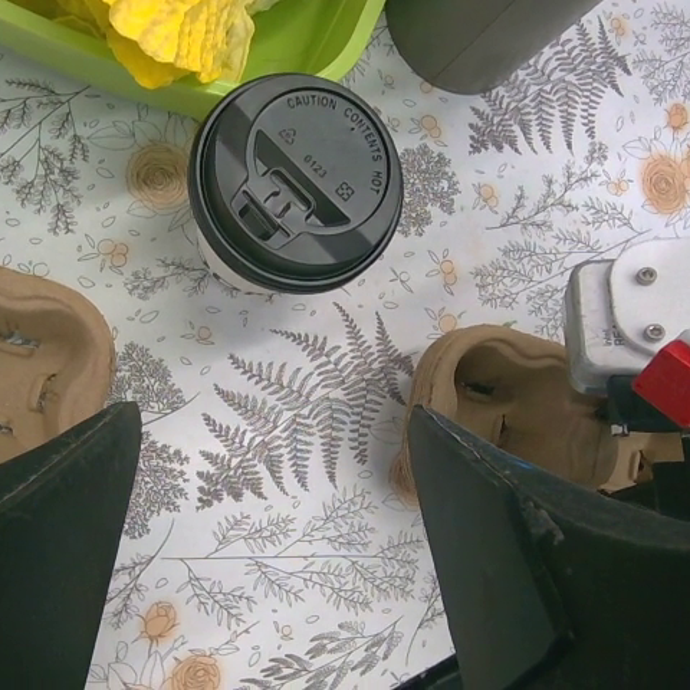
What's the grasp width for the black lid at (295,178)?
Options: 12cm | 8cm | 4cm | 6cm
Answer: 8cm
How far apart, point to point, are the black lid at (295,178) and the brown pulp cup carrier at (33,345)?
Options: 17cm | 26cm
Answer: 17cm
